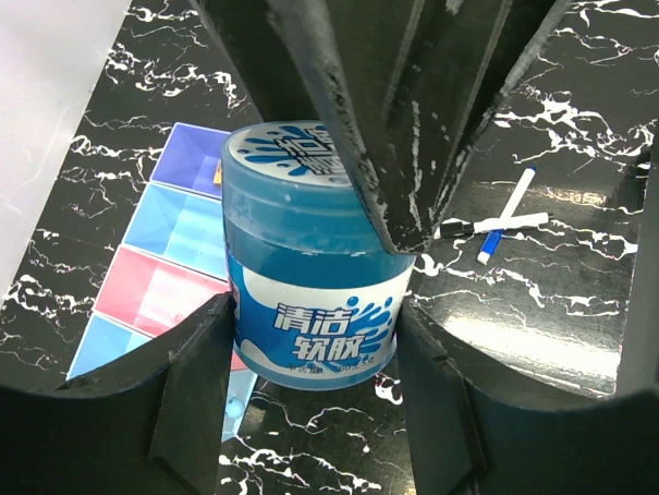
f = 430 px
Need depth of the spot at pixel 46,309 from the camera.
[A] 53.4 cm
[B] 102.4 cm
[A] 53.4 cm
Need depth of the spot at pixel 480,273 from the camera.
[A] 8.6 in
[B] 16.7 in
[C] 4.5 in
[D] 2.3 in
[B] 16.7 in
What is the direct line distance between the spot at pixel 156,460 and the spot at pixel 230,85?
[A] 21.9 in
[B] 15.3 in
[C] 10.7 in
[A] 21.9 in
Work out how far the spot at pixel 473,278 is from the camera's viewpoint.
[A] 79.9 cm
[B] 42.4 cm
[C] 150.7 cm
[B] 42.4 cm
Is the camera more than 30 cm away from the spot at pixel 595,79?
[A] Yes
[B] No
[A] Yes
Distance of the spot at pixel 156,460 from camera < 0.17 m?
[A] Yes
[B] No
[A] Yes
